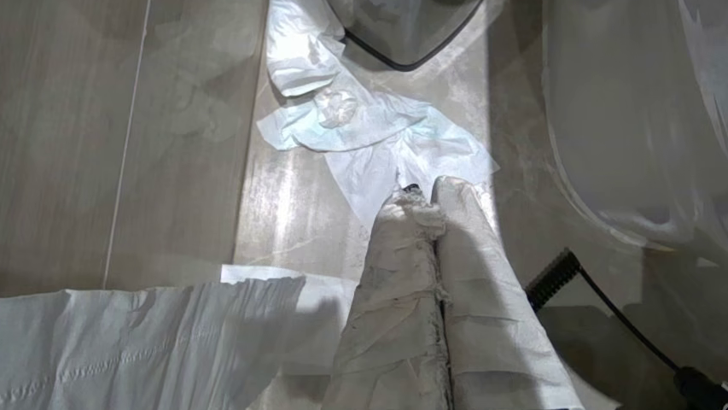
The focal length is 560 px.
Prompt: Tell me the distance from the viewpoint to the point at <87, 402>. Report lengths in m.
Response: 0.156

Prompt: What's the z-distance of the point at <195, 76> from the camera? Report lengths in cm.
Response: 45.3

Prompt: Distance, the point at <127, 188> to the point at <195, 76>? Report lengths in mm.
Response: 131

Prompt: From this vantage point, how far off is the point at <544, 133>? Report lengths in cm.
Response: 62.3

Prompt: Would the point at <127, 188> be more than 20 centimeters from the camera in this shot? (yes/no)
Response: yes

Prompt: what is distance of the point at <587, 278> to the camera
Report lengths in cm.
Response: 60.3

